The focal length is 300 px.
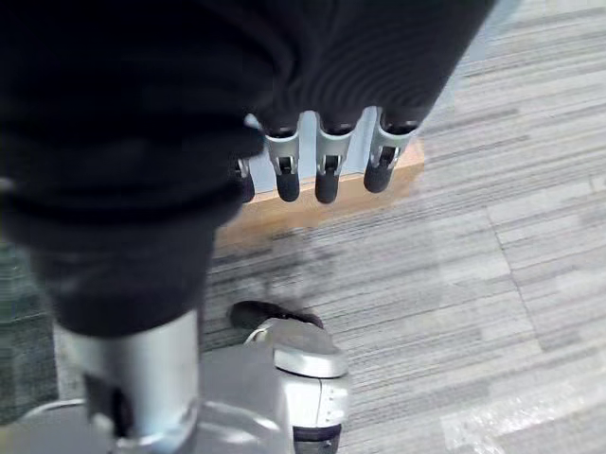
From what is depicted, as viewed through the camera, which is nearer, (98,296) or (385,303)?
(98,296)

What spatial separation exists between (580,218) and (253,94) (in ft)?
2.386

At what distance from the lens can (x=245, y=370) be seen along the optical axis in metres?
0.202

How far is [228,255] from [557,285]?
599mm

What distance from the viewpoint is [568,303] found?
52.4cm

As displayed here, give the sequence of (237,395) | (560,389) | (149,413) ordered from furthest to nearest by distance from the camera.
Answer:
(560,389) > (237,395) > (149,413)

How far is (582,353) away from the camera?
1.660 feet

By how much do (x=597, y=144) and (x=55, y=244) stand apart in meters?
0.832

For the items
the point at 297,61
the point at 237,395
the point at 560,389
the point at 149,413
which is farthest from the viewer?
the point at 560,389

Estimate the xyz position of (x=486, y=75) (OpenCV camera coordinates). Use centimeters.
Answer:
(40.2, -34.1, 60.5)

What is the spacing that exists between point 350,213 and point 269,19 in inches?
20.93

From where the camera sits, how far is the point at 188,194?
2.54 inches

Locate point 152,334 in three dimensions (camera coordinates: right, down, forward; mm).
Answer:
(-39, 26, 85)

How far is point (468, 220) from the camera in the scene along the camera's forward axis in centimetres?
56.3

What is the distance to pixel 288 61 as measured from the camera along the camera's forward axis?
0.210 ft

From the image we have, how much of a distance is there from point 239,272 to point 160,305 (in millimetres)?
499

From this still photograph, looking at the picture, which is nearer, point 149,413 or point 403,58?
point 403,58

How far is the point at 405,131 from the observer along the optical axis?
0.138m

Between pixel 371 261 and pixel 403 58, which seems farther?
pixel 371 261

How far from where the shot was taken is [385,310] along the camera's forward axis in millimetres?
547

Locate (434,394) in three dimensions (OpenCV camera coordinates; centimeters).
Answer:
(25.3, 26.4, 51.9)

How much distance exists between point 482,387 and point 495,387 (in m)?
0.022

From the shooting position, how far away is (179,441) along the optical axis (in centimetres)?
10.7
